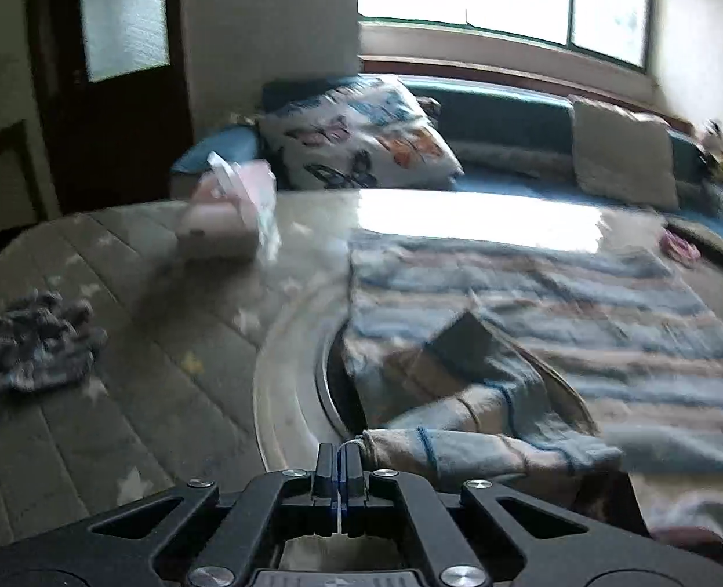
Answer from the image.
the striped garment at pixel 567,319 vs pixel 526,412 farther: striped garment at pixel 567,319
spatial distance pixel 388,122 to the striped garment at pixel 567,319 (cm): 134.6
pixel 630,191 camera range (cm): 173.9
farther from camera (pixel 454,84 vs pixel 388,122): pixel 454,84
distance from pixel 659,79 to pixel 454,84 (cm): 172.4
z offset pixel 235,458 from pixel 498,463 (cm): 5.8
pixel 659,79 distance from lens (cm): 217.9
